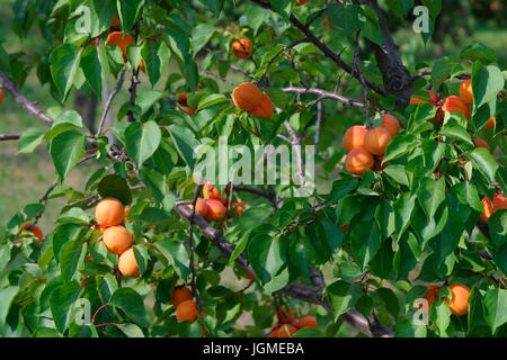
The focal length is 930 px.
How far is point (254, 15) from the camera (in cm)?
169.6
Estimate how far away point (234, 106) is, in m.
1.376
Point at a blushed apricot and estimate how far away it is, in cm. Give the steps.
Location: (358, 161)
Edges: (346, 168), (371, 154)
Size in pixels = √((371 - 346)² + (168 - 154)²) = 29 px
True size ≈ 4.1 cm
Depth = focal length · true size / size in pixels = 930 · 4.1 / 29 = 131.5 cm
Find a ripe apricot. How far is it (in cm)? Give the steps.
Location: (129, 263)
Edges: (126, 250), (132, 277)
Size in pixels = √((132 - 126)² + (277 - 250)²) = 28 px
True size ≈ 4.1 cm
Depth = focal length · true size / size in pixels = 930 · 4.1 / 28 = 136.2 cm
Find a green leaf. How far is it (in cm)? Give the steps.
Location: (64, 66)
Edges: (63, 98), (68, 44)
Size in pixels = √((68 - 63)² + (98 - 44)²) = 54 px
True size ≈ 7.9 cm
Depth = focal length · true size / size in pixels = 930 · 7.9 / 54 = 136.1 cm
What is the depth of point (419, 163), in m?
1.256
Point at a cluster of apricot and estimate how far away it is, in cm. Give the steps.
Location: (117, 235)
Edges: (104, 198), (132, 277)
Size in pixels = √((132 - 104)² + (277 - 198)²) = 84 px
True size ≈ 12.5 cm
Depth = focal length · true size / size in pixels = 930 · 12.5 / 84 = 138.4 cm
